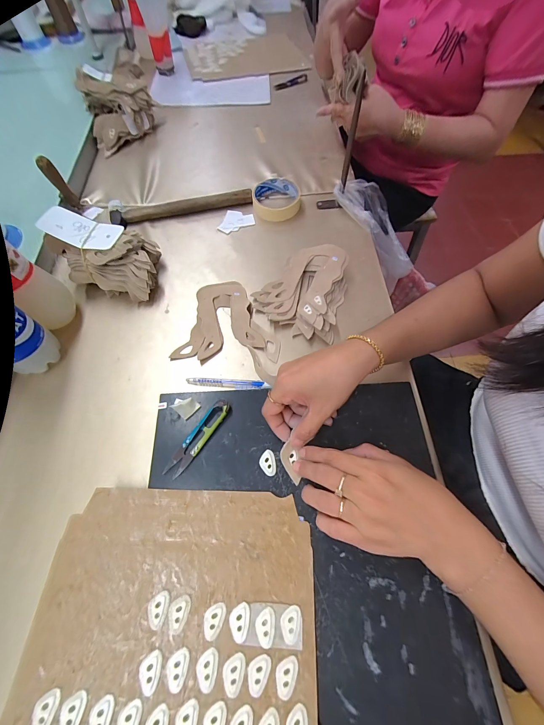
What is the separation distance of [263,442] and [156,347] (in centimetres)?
20.2

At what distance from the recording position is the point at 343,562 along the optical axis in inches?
10.75

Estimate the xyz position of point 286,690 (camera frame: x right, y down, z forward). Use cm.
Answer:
(1.2, 26.0, 22.9)

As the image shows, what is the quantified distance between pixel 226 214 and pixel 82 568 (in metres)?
0.524

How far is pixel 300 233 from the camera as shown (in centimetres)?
50.0

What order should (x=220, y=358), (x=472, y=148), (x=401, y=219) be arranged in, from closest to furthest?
(x=220, y=358) → (x=472, y=148) → (x=401, y=219)

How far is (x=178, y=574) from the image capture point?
262 mm

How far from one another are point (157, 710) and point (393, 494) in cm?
24.7

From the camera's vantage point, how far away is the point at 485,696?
0.232 metres

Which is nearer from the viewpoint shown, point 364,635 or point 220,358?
point 364,635

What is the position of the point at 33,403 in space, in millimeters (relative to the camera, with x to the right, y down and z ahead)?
(-301, 52, 364)

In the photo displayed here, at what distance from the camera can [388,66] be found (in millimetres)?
572

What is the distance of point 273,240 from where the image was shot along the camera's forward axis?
489 millimetres

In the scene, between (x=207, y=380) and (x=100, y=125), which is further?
(x=100, y=125)

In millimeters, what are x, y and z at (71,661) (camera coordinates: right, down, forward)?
(-162, 241, 233)

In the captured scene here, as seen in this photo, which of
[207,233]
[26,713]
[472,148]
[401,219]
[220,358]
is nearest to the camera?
[26,713]

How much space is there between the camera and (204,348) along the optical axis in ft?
1.305

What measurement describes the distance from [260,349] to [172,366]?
120mm

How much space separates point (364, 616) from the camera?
255mm

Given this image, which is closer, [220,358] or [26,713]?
[26,713]

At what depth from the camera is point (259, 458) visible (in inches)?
12.38

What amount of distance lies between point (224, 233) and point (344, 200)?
215 mm

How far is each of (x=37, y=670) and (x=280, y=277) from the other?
471mm
